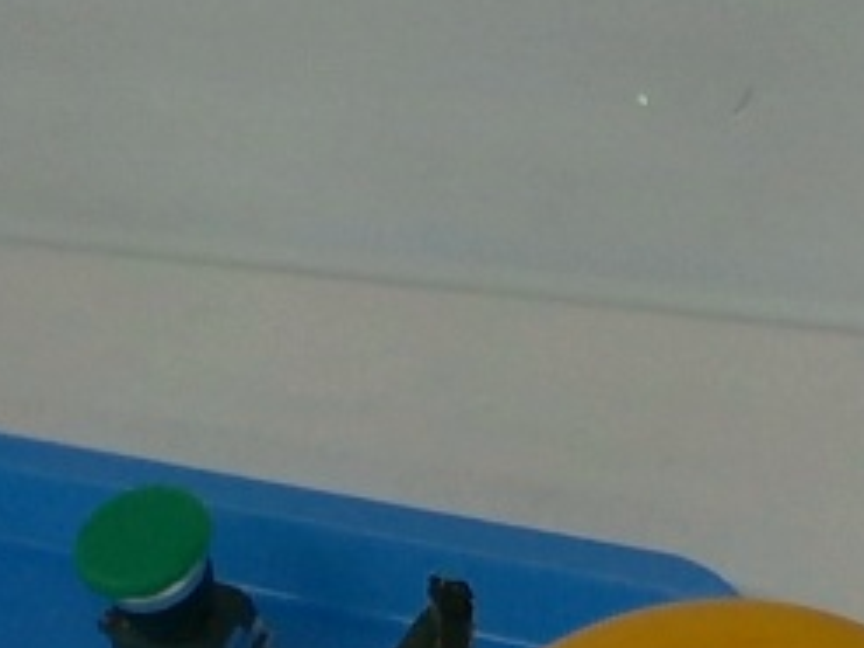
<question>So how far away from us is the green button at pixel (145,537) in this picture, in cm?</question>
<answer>38</answer>
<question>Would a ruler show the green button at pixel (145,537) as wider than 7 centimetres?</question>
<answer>no</answer>
